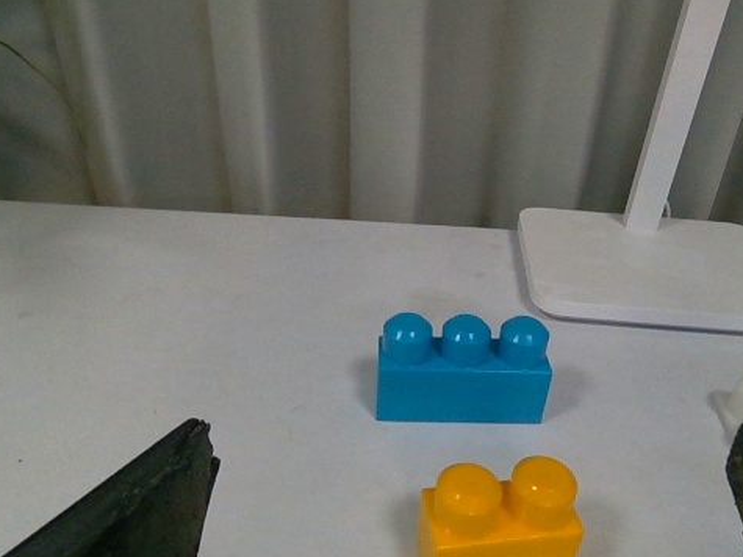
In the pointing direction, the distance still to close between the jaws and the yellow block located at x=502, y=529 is 0.097 m.
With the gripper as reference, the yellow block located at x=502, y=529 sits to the right.
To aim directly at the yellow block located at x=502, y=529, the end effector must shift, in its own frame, down.
